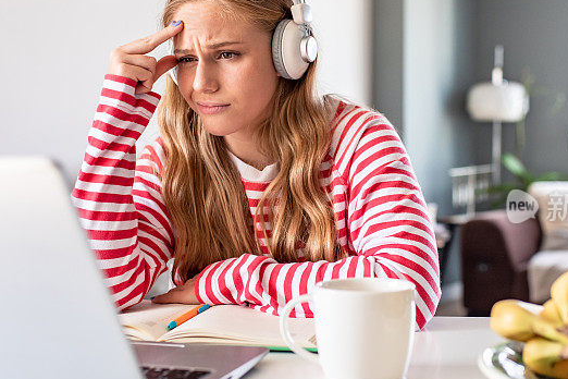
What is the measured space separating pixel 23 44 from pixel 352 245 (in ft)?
4.64

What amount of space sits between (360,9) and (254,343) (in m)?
3.67

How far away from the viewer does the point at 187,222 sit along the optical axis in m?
1.36

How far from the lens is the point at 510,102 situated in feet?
15.3

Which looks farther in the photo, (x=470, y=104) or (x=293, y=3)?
(x=470, y=104)

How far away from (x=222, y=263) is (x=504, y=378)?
2.14 feet

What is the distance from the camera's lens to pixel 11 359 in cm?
59

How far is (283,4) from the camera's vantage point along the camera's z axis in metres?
1.37

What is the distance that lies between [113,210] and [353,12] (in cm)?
319

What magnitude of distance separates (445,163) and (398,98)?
713 mm

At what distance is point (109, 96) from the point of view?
1280 mm

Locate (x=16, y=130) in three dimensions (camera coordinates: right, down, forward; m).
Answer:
(-0.77, -0.17, 2.31)

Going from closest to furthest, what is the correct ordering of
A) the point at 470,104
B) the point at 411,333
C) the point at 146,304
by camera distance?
1. the point at 411,333
2. the point at 146,304
3. the point at 470,104

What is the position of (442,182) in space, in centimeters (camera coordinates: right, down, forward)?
(98, -4, 483)

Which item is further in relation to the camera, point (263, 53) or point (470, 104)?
point (470, 104)

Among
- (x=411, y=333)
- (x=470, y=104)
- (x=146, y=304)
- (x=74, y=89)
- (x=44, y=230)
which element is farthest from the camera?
(x=470, y=104)

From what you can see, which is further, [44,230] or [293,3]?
[293,3]

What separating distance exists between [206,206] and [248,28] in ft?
1.02

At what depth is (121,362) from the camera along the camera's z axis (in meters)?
0.55

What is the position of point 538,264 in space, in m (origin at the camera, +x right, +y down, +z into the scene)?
(1.21, 0.36, 3.72)

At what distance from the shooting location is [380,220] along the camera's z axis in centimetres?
118

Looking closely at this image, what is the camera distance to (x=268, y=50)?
4.41 feet

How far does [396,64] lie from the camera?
14.3 ft
